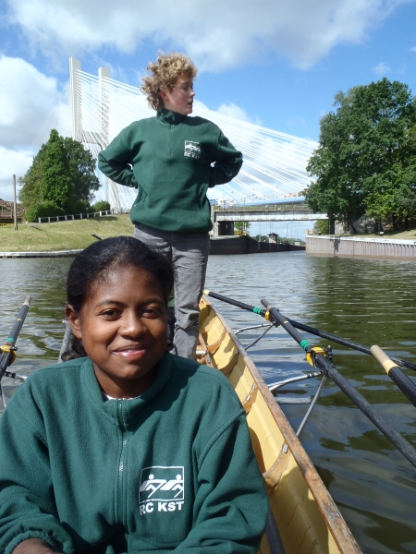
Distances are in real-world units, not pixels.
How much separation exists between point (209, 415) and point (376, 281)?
635 inches

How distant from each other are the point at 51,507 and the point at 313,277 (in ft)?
60.8

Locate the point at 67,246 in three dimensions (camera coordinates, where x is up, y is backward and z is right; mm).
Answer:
(2181, -36875, -9865)

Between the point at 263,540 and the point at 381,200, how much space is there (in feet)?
136

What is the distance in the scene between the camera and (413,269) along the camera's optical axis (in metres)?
21.9

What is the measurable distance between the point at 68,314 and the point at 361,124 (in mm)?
44734

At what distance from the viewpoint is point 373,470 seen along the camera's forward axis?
11.4 ft

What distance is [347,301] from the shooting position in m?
11.7

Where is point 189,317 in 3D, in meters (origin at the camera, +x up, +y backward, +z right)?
(-0.28, -3.68, -0.13)

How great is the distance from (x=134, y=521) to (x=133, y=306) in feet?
2.12

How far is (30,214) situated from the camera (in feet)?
159

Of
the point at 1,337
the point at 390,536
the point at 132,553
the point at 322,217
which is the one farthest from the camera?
the point at 322,217

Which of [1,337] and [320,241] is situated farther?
[320,241]

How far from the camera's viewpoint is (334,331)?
7.99m

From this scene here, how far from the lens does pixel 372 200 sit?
42.0 metres

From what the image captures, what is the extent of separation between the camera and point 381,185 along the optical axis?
135 feet

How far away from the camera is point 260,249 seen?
234 feet

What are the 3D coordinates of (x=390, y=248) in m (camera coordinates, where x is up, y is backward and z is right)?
(1.84, -34.12, 11.90)

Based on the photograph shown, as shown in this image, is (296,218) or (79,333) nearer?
(79,333)

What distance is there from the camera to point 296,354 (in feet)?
22.1

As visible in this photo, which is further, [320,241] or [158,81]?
[320,241]

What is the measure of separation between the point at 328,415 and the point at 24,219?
56.1m

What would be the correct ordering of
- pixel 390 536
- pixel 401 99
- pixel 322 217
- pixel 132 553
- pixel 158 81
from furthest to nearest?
pixel 322 217 > pixel 401 99 > pixel 158 81 > pixel 390 536 > pixel 132 553
